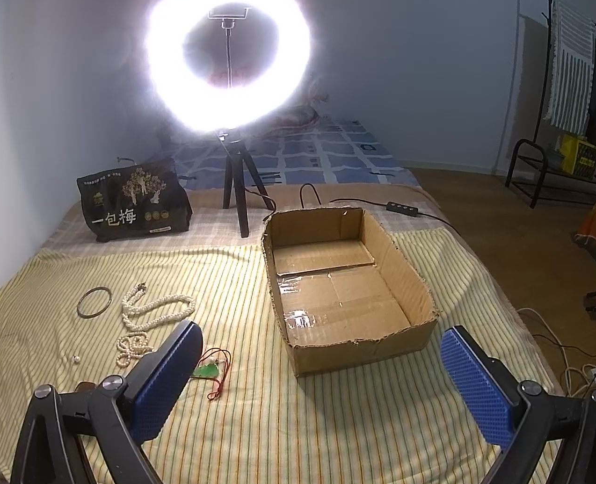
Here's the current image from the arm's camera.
Q1. If you stretched a string from the point at (530, 98) straight to the pendant near (208, 369), how long would it be? Tell me briefly.
A1. Just about 246.9 centimetres.

Q2. does the camera sit more than 94 centimetres from the point at (204, 259)
A2. no

Q3. How much farther off is the empty cardboard box near (349, 283) than the point at (442, 426)? Tell me briefly.
A3. It's 18.4 centimetres deeper.

Q4. How far into the scene is the switch near (403, 208), counting from the camera? Tell me briefly.
A4. Estimated at 58.5 centimetres.

Q5. If you measured from the camera, would the point at (354, 367) or the point at (471, 47) be closer? Tell me briefly.
A5. It's the point at (354, 367).

Q6. Which is further into the scene, the pendant near (208, 369) or the point at (530, 98)? Tell me briefly.
A6. I'd go with the point at (530, 98).

Q7. How far off is the empty cardboard box near (349, 283) from the switch near (403, 208)? Tell me briefly.
A7. ~26.9 centimetres

Q8. Which one is deeper in the image, the point at (489, 51) or the point at (163, 452)? Tell me briefly.
A8. The point at (489, 51).

